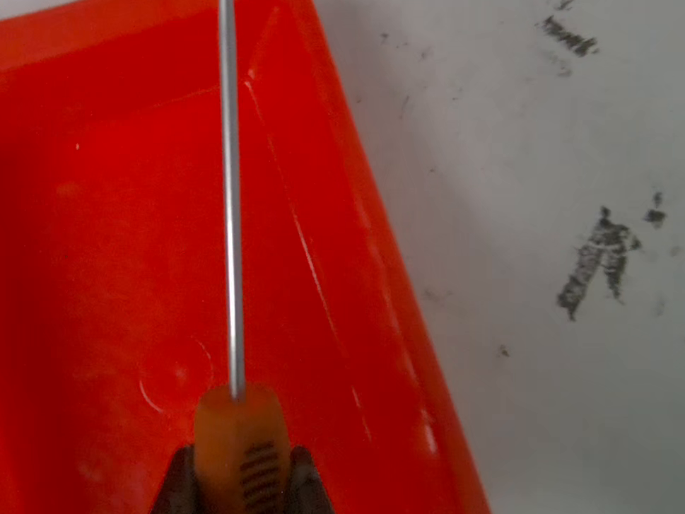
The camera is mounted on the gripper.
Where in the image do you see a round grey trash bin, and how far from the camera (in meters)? I can't find the round grey trash bin in this picture.
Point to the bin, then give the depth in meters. (36, 26), 0.10 m
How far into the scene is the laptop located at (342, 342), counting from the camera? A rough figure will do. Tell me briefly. I don't see a laptop.
